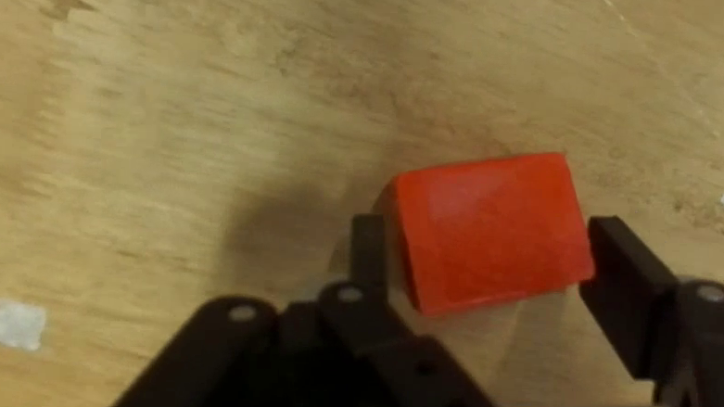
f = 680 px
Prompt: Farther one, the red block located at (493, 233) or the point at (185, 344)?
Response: red block located at (493, 233)

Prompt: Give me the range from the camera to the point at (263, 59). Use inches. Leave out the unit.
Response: 6.5

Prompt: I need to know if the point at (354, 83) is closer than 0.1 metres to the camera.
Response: Nope

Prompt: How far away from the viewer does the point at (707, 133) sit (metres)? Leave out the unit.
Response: 0.175

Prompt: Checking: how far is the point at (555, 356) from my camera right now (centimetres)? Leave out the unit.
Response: 19.0

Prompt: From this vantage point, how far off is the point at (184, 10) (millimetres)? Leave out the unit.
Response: 163

